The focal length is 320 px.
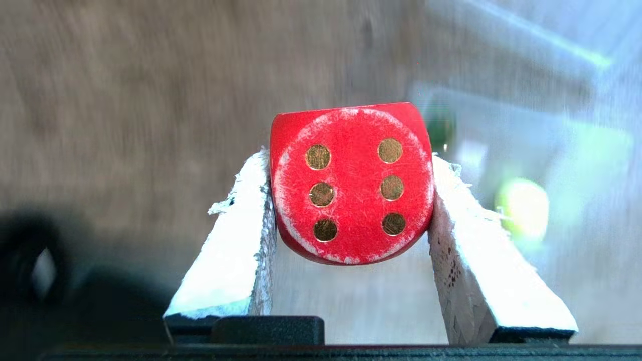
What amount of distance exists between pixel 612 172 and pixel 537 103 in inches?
7.55

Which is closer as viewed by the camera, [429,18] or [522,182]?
[429,18]

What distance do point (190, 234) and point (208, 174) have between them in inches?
3.98

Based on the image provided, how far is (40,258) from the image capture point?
436 mm

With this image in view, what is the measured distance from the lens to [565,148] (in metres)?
0.458

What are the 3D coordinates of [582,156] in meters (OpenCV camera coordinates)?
(0.384, -0.040, 0.467)

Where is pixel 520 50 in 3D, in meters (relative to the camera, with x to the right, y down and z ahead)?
(0.245, -0.163, 0.390)

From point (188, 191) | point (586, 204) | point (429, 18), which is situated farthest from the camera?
point (586, 204)

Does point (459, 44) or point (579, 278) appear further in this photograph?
point (579, 278)

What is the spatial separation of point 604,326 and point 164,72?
3.018 feet

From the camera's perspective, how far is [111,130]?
387 millimetres

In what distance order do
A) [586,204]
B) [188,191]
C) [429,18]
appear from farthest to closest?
[586,204], [188,191], [429,18]

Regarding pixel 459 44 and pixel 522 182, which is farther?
pixel 522 182

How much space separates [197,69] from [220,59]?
0.094 ft

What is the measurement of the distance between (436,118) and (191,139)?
12.32 inches

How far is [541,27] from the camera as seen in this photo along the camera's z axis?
1.246 feet

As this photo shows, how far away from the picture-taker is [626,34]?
39.3cm

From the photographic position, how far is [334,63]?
378mm

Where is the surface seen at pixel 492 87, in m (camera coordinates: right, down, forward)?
(0.219, -0.122, 0.409)

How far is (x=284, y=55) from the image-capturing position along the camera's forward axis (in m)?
0.369

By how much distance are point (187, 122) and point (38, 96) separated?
16.2 centimetres

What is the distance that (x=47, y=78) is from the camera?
0.356m

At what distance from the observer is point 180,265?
485 mm
